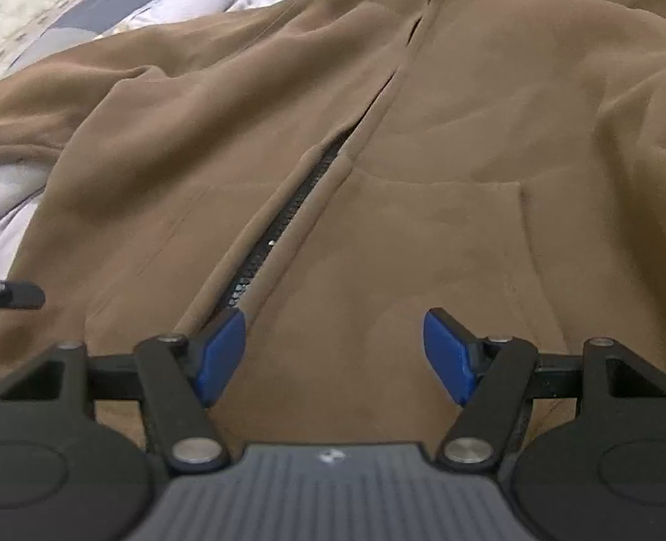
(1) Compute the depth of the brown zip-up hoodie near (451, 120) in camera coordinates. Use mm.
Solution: Approximately 304 millimeters.
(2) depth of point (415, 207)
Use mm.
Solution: About 260 millimeters.
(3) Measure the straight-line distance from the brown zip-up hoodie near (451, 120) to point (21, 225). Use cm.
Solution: I'd say 46.7 centimeters.
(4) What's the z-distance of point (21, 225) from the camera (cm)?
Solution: Approximately 44.3 centimeters.
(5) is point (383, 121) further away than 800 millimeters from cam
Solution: Nope.
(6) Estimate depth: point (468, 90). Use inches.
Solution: Somewhere near 12.5 inches.
